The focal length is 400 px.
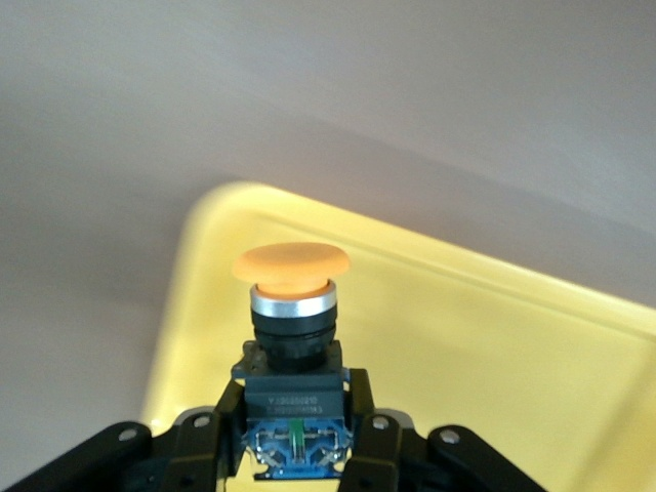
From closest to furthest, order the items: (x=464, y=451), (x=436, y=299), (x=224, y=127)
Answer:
1. (x=464, y=451)
2. (x=224, y=127)
3. (x=436, y=299)

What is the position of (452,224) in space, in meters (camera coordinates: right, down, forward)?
(0.072, -0.013, 0.235)

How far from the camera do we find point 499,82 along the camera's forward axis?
0.711 feet

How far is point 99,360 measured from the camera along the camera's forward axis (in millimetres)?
261

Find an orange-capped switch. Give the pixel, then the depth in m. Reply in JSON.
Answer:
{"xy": [293, 337], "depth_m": 0.130}

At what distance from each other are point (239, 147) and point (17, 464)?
11.06 inches

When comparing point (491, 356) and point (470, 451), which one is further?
point (491, 356)

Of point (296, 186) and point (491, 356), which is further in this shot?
point (491, 356)

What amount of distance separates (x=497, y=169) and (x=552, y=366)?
13.8cm

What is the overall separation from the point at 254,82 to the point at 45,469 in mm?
191

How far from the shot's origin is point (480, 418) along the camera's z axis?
0.27 m

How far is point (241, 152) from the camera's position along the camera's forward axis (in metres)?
0.23

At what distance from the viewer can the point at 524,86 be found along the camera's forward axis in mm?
217

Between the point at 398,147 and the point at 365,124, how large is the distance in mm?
22

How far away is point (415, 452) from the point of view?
110mm

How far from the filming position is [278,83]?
0.22m

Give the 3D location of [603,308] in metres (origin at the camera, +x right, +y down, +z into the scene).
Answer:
(0.168, 0.037, 0.242)

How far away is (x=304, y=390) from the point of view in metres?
0.13
